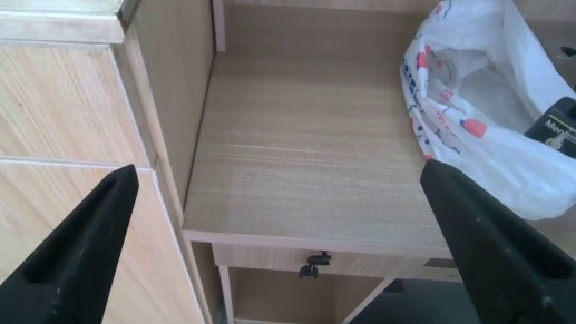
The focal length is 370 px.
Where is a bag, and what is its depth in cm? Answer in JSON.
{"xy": [482, 82], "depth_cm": 56.4}
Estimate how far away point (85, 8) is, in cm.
20.7
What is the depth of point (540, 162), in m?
0.381
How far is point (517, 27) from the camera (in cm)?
49.6
